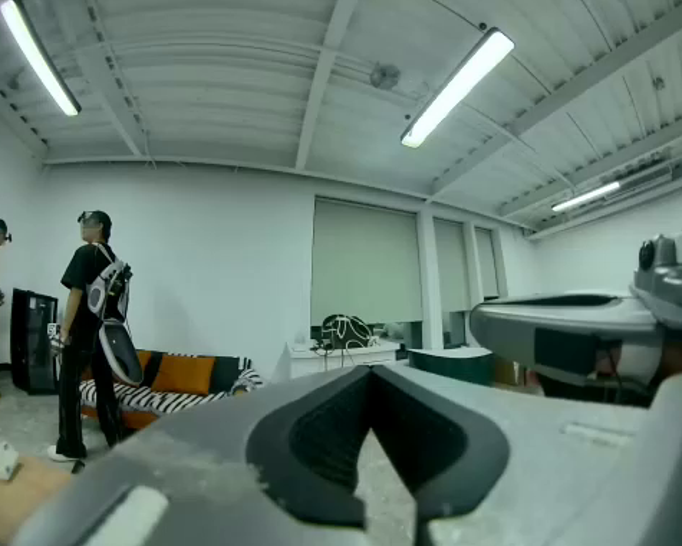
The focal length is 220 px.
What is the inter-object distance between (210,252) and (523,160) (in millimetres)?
3550

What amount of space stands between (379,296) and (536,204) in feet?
9.09

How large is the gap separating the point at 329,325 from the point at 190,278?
1412 mm

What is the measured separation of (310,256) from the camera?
2.27 metres

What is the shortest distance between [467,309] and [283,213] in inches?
109.32

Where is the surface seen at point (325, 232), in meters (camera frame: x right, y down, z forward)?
(-0.181, -0.458, 2.408)

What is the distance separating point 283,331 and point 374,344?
0.87 m

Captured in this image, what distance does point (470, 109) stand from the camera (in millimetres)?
1146

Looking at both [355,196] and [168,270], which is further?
[355,196]

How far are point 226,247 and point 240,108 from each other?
1.31 m

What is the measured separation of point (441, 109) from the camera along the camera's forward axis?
1.17m

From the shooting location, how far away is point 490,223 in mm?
3099

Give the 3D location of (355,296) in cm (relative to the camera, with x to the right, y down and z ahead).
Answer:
(15.7, 26.5, 239.5)

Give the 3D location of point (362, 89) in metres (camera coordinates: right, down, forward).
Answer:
(0.136, -1.414, 1.345)

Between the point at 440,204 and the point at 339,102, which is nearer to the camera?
the point at 339,102

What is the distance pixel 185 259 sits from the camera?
1925 mm

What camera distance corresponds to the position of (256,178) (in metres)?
2.22

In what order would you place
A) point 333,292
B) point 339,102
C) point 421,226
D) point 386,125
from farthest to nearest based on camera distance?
point 421,226 > point 333,292 > point 386,125 > point 339,102

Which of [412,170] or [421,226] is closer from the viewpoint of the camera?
[412,170]

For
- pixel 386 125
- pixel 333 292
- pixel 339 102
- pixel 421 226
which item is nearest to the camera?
pixel 339 102

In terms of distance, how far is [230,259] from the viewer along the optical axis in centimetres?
204.5

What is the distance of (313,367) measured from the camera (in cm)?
166.5

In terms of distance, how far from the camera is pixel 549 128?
127.0 cm
